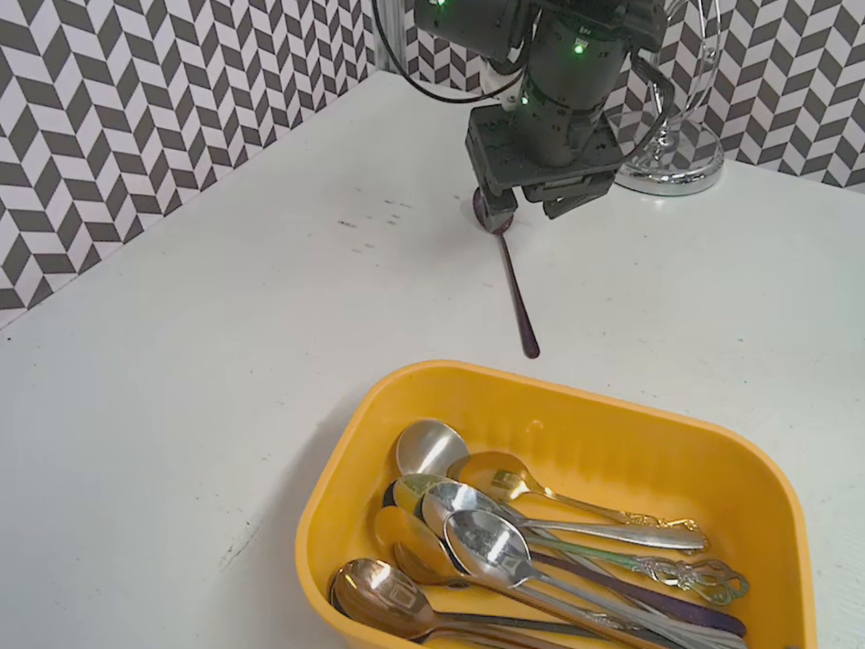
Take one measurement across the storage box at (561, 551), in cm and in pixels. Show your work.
Real size ~ 24.0 cm
Endpoints: (324, 471), (814, 637)
Size in the image = sqrt((814 - 324)**2 + (637 - 471)**2) = 517 px
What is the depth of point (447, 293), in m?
0.514
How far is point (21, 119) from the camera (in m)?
0.471
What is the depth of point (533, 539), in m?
0.357
